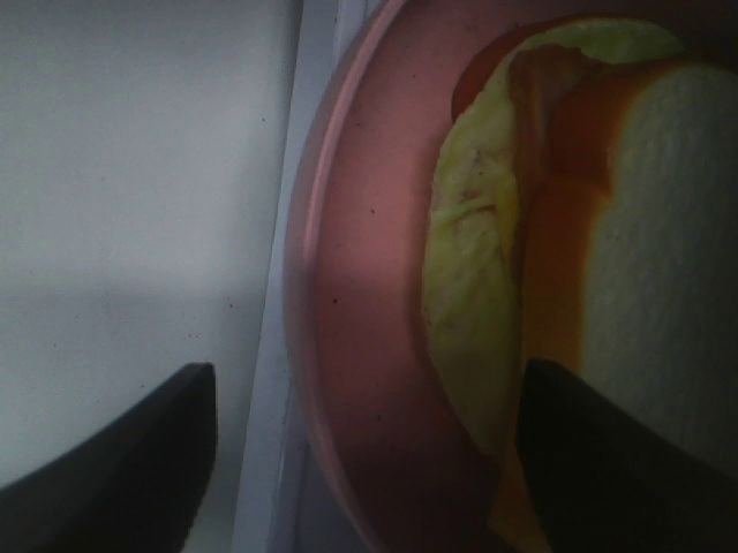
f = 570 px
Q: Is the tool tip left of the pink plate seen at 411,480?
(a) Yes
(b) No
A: (a) Yes
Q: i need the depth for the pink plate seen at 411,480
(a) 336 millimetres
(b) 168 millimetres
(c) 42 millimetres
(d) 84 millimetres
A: (b) 168 millimetres
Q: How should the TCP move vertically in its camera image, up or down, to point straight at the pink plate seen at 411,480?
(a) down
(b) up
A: (a) down
